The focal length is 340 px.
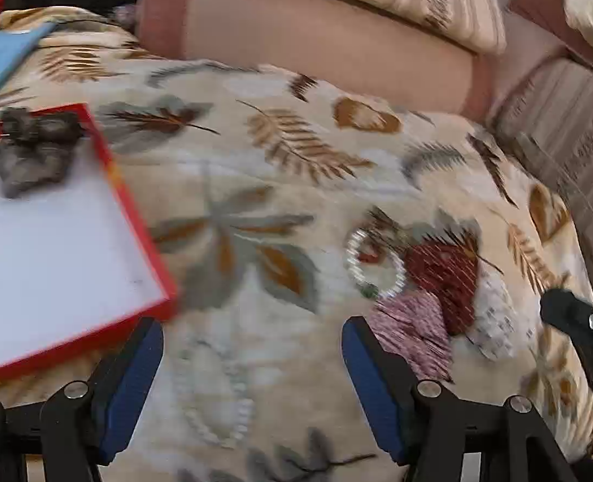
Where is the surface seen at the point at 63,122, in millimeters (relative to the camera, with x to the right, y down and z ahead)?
(-196, -102, 222)

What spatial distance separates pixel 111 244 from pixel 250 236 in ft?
0.368

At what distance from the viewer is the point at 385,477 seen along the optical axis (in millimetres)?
172

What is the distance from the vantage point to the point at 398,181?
1.327ft

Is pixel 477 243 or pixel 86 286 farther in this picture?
pixel 477 243

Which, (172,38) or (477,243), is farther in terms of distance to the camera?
(172,38)

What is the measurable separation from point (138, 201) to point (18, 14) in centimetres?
60.3

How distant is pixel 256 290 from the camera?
24.2cm

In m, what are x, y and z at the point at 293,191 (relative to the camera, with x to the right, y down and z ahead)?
(-0.003, -0.049, 0.330)

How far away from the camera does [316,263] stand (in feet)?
0.919

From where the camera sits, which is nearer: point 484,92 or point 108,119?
point 108,119

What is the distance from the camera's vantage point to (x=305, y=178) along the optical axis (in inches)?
13.77

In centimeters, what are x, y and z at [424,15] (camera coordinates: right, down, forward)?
(25.9, -42.0, 49.7)

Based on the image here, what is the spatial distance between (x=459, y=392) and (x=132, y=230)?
0.291 metres

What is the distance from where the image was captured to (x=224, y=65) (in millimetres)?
517

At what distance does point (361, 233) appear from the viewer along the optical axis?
32.2cm

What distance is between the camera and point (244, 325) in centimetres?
21.9

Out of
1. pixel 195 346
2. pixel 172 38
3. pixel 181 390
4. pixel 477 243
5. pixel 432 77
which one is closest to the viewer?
pixel 181 390

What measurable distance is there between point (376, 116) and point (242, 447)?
1.694 feet

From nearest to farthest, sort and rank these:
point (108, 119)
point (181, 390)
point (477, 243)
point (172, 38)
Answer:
point (181, 390), point (108, 119), point (477, 243), point (172, 38)

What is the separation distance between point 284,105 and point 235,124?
109mm

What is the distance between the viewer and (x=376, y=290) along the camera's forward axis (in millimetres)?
280

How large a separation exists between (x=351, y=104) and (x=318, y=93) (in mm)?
58
